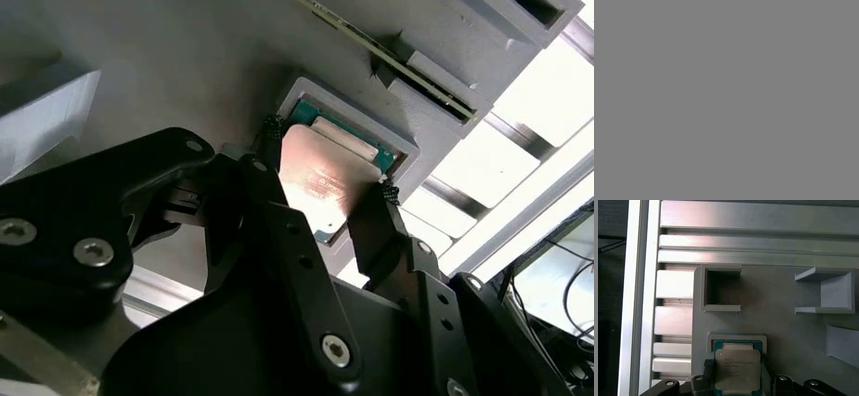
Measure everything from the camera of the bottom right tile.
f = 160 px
Please report the distance between the lens and the chip at (737, 371).
I'd estimate 148 mm.
Please report the distance between the lens and pixel (719, 386).
I'd estimate 148 mm.
Please report the distance between the lens and pixel (757, 335).
I'd estimate 168 mm.
Please report the distance between the lens and pixel (732, 261).
I'd estimate 179 mm.
Please report the distance between the lens and pixel (685, 297).
I'd estimate 178 mm.
